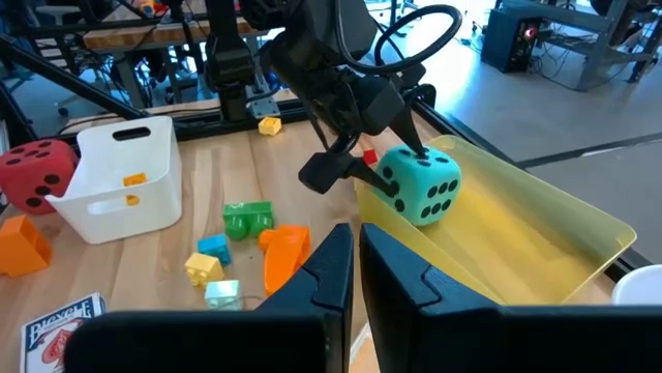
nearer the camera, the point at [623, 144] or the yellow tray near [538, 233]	the yellow tray near [538, 233]
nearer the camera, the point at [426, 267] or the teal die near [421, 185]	the point at [426, 267]
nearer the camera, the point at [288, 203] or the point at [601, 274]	the point at [601, 274]
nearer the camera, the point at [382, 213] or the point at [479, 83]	the point at [382, 213]
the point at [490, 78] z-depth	316.0 cm
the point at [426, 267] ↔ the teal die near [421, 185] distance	32.0 cm
